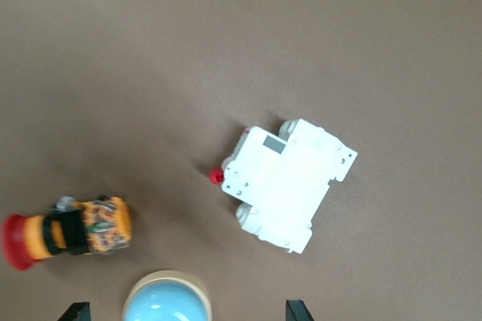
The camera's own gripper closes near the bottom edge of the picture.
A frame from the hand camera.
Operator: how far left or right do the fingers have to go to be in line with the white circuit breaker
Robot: Right 55 millimetres
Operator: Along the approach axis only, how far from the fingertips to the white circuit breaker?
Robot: 46 millimetres
